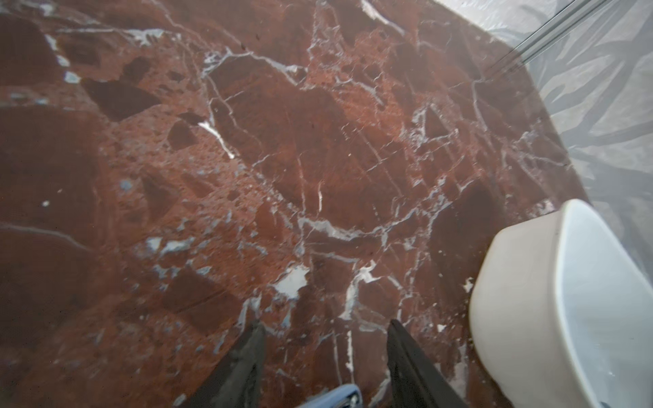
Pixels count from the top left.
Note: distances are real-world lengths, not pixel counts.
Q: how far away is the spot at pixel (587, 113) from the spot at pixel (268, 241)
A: approx. 674mm
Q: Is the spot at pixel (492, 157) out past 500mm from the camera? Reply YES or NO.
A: NO
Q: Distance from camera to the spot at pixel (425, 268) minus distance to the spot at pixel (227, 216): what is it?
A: approx. 54mm
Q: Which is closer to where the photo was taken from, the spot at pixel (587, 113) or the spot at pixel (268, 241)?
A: the spot at pixel (268, 241)
